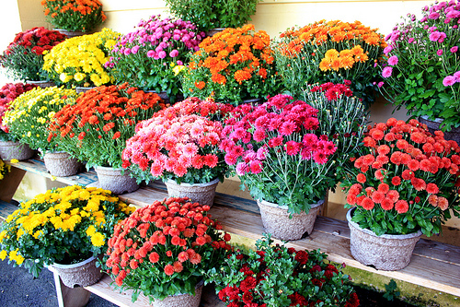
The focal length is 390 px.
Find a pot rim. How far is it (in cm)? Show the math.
Location: (383, 235)
Endpoints: (347, 220), (420, 235)
Size in pixels = √((420 - 347)² + (235 - 220)²) = 75 px
Actual size ≈ 20.7 cm
Depth = focal length · actual size / size in pixels = 390 · 20.7 / 75 = 107.6 cm
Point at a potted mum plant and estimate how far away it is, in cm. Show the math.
Location: (281, 279)
Endpoints: (212, 274), (353, 289)
Size in pixels = √((353 - 212)² + (289 - 274)²) = 142 px
Actual size ≈ 41.9 cm
Depth = focal length · actual size / size in pixels = 390 · 41.9 / 142 = 115.1 cm
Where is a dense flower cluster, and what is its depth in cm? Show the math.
Location: (166, 248)
Endpoints: (108, 270), (221, 229)
Size in pixels = √((221 - 108)² + (270 - 229)²) = 120 px
Actual size ≈ 38.4 cm
Depth = focal length · actual size / size in pixels = 390 · 38.4 / 120 = 124.8 cm
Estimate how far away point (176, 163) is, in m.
1.316
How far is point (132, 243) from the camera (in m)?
1.235
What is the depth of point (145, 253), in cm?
118.2
